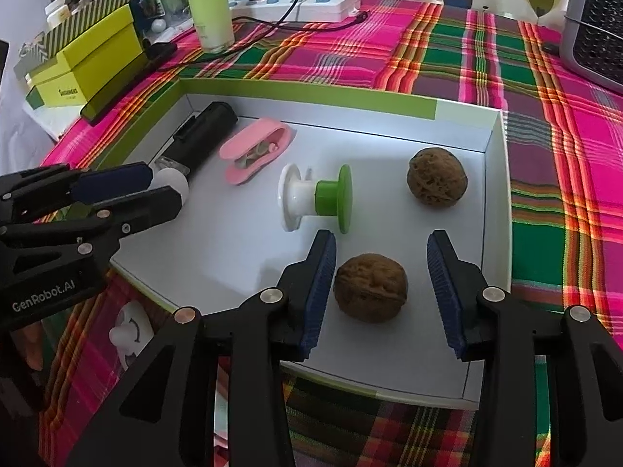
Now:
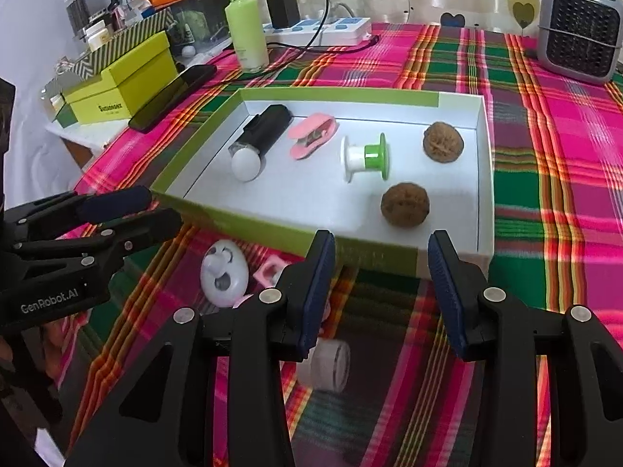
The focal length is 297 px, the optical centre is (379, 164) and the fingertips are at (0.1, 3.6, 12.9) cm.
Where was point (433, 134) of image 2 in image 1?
[423, 168]
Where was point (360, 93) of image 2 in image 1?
[329, 92]
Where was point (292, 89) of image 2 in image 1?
[244, 81]
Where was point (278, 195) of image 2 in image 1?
[203, 238]
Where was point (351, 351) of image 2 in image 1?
out of view
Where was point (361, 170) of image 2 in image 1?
[310, 215]
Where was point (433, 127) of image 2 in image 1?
[424, 158]
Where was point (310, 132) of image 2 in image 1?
[252, 147]
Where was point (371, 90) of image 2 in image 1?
[345, 89]
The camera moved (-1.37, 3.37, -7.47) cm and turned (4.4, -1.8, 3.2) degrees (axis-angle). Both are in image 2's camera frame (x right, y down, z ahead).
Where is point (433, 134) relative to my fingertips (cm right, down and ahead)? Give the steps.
Match in image 1: (423, 168)
Lens distortion: small
Without the rotation = (423, 168) rotated by (-4.4, 1.8, -3.2) degrees = (434, 188)
Shift in y = 188 − 134 = 54 px
Pixels from centre = 188 − 164 = 24 px
Depth = (focal length × move down − pixels from centre × move ahead) / shift = (297 × 3.37 − 24 × (-7.47)) / 54 = (1000.89 − (-179.28)) / 54 = 1180.17 / 54 = 21.9 cm
Right of the camera = (x − centre x) × depth / focal length = (433 − 379) × 21.9 / 297 = 4.0 cm
Down from the camera = (y − centre y) × depth / focal length = (134 − 164) × 21.9 / 297 = -2.2 cm
Offset = (right, down, depth) − fingertips = (4.0, -2.2, 21.9) − (0.1, 3.6, 12.9) = (3.9, -5.8, 9.0) cm
Between the fingers? no
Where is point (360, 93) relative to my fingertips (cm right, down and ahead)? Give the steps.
Match in image 1: (329, 92)
Lens distortion: small
Without the rotation = (329, 92) rotated by (-4.4, 1.8, -3.2) degrees = (336, 119)
Shift in y = 119 − 93 = 26 px
Pixels from centre = 119 − 164 = -45 px
Depth = (focal length × move down − pixels from centre × move ahead) / shift = (297 × 3.37 − (-45) × (-7.47)) / 26 = (1000.89 − 336.15) / 26 = 664.74 / 26 = 25.6 cm
Right of the camera = (x − centre x) × depth / focal length = (360 − 379) × 25.6 / 297 = -1.6 cm
Down from the camera = (y − centre y) × depth / focal length = (93 − 164) × 25.6 / 297 = -6.1 cm
Offset = (right, down, depth) − fingertips = (-1.6, -6.1, 25.6) − (0.1, 3.6, 12.9) = (-1.7, -9.7, 12.7) cm
Between the fingers? no
